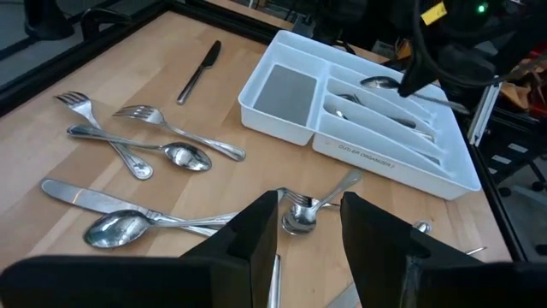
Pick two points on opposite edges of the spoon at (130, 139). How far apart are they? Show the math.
True size ≈ 17.7 cm
Endpoints: (76, 124), (211, 163)
Size in the image = √((211 - 76)² + (163 - 124)²) = 141 px
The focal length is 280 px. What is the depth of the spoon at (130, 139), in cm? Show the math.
Depth = focal length × true size / size in the image = 280 × 17.7 / 141 = 35.1 cm
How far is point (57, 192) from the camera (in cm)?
29.1
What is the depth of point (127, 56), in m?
0.48
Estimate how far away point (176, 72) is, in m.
0.48
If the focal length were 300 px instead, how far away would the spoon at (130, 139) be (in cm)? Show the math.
Depth = focal length × true size / size in the image = 300 × 17.7 / 141 = 37.7 cm
